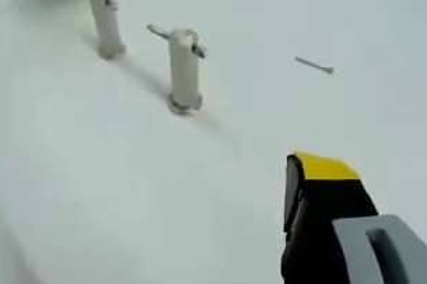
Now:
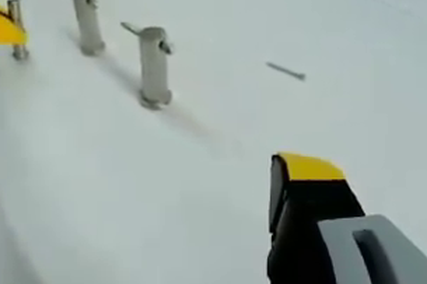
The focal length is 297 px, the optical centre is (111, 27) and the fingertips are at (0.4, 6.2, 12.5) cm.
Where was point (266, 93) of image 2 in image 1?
[296, 89]
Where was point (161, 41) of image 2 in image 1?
[194, 44]
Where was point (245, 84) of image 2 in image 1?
[274, 82]
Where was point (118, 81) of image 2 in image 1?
[144, 86]
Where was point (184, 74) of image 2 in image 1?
[211, 75]
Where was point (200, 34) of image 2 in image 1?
[224, 30]
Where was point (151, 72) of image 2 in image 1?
[182, 76]
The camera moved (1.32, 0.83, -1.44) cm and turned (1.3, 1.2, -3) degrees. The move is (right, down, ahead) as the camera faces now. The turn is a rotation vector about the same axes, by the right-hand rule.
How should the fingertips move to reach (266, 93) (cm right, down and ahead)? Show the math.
Match in image 1: (296, 89)
Lens distortion: too large to triangulate
Depth by eye: about 22.1 cm
Right of the camera: about 13.0 cm
Down from the camera: about 5.5 cm
Offset = (right, down, depth) - fingertips = (13.0, 5.5, 22.1) - (0.4, 6.2, 12.5) = (12.6, -0.7, 9.6) cm
Between the fingers? no
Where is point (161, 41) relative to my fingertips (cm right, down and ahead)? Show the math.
Match in image 1: (194, 44)
Lens distortion: small
With the camera's turn undone = (194, 44) rotated by (-1.3, -1.2, 3) degrees = (186, 55)
Shift in x = 186 - 161 = 25 px
Pixels from centre = 186 - 111 = 75 px
Depth = (focal length * move right - pixels from centre * move ahead) / shift = (297 * 1.32 - 75 * (-1.44)) / 25 = (392.04 - (-108)) / 25 = 500.04 / 25 = 20.0 cm
Right of the camera = (x - centre x) * depth / focal length = (161 - 111) * 20.0 / 297 = 3.4 cm
Down from the camera = (y - centre y) * depth / focal length = (41 - 27) * 20.0 / 297 = 0.9 cm
Offset = (right, down, depth) - fingertips = (3.4, 0.9, 20.0) - (0.4, 6.2, 12.5) = (3.0, -5.3, 7.5) cm
Between the fingers? no
